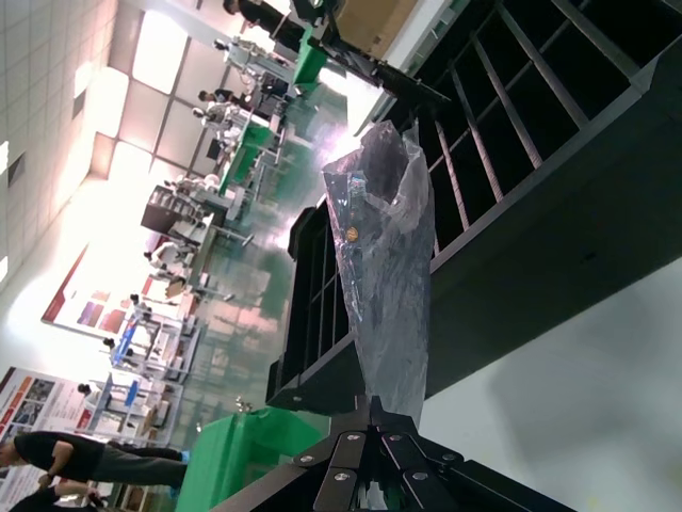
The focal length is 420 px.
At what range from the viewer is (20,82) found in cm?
513.2

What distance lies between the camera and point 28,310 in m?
6.878

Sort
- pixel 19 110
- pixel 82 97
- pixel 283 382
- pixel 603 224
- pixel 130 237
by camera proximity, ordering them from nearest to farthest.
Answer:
pixel 603 224, pixel 283 382, pixel 19 110, pixel 82 97, pixel 130 237

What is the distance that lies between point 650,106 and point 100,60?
8.460 m

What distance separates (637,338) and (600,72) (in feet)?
0.722

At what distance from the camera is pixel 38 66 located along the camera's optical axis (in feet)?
17.592

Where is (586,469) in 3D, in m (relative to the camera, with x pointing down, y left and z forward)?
(0.169, -0.194, 0.325)

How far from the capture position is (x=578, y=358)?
1.215ft

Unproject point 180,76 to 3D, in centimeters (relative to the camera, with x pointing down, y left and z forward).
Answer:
(-307.0, 274.0, 718.2)

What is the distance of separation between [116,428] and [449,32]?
752.3cm

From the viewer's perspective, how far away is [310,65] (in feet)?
9.108

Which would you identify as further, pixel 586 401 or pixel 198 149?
pixel 198 149

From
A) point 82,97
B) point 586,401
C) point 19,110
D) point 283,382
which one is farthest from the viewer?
point 82,97

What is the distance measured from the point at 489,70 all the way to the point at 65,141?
321.17 inches

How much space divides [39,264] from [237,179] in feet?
12.205

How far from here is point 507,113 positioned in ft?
1.195

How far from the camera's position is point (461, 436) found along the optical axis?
1.467 ft

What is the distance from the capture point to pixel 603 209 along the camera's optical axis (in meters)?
0.290

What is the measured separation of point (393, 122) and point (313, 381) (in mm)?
362

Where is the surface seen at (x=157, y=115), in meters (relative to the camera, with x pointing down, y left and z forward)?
(-2.476, 3.261, 7.450)

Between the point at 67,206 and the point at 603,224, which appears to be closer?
the point at 603,224

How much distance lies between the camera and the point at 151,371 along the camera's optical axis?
682.2 centimetres

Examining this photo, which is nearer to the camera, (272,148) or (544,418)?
(544,418)
